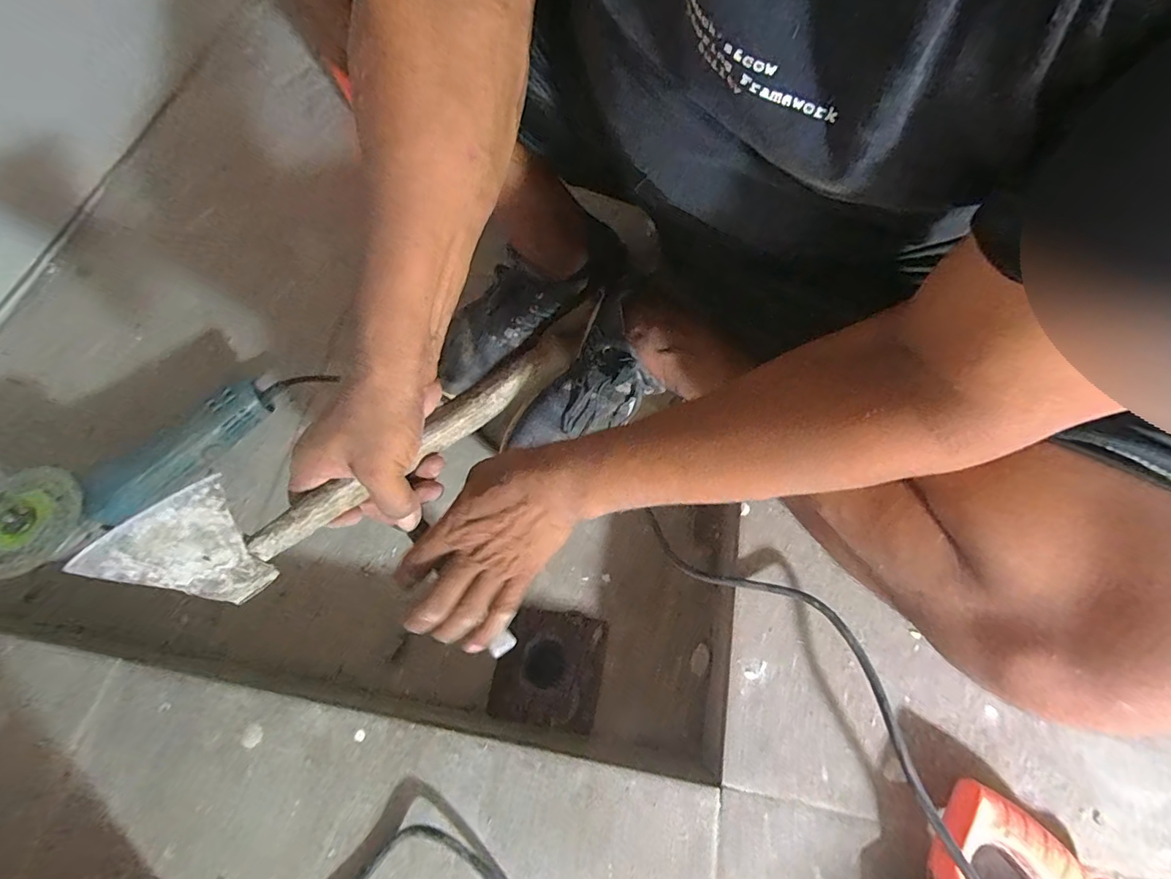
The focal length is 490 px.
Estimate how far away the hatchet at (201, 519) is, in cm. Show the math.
Edge pixels: (64, 570), (595, 305)
Physical size ≈ 42.9 cm
Apparent size = √((595 − 64)² + (570 − 305)²) = 593 px
Distance = focal length × physical size / apparent size = 490 × 42.9 / 593 = 35.4 cm
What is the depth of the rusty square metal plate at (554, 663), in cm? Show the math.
Edge pixels: (559, 610), (537, 727)
Physical size ≈ 12.1 cm
Apparent size = √((559 − 537)² + (727 − 610)²) = 119 px
Distance = focal length × physical size / apparent size = 490 × 12.1 / 119 = 49.8 cm
